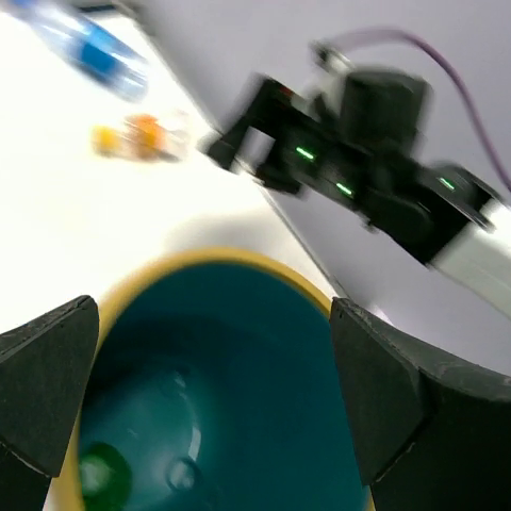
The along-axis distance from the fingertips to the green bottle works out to 0.027 meters.
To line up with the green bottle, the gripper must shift left.
